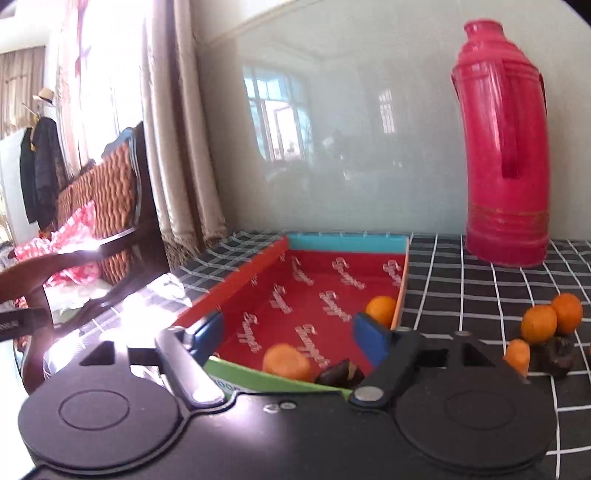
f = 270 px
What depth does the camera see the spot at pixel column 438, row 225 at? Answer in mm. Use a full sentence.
The depth of the spot at pixel column 438, row 225 is 464 mm.
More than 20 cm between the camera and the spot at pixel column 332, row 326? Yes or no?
Yes.
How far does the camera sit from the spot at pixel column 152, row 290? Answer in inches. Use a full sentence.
From where the picture was taken, the spot at pixel column 152, row 290 is about 16.3 in away.
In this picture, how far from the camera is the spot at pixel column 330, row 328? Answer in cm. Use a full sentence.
The distance from the camera to the spot at pixel column 330, row 328 is 26.4 cm.
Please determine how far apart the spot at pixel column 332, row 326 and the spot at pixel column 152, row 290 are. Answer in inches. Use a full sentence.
The direct distance between the spot at pixel column 332, row 326 and the spot at pixel column 152, row 290 works out to 12.2 in.
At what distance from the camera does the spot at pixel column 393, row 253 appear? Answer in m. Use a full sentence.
The distance from the camera to the spot at pixel column 393, row 253 is 0.319 m.
